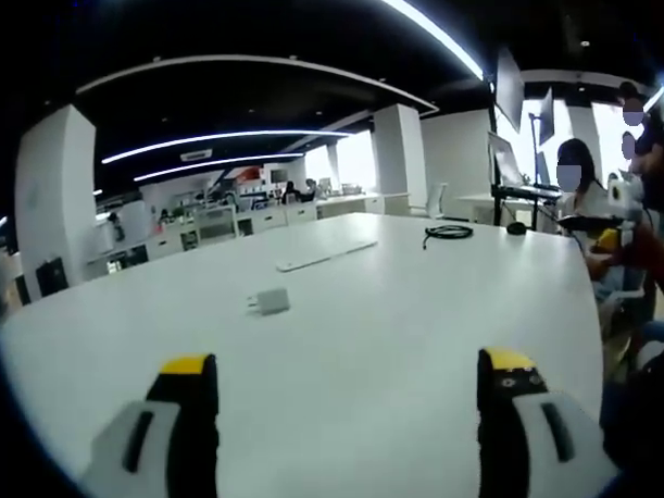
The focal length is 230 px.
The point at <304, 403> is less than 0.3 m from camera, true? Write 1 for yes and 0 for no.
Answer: 1
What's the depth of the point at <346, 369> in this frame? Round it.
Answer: 0.21 m
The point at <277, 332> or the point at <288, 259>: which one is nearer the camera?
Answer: the point at <277, 332>
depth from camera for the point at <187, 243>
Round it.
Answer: 2.03 m
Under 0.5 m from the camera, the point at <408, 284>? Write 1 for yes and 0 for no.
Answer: 1
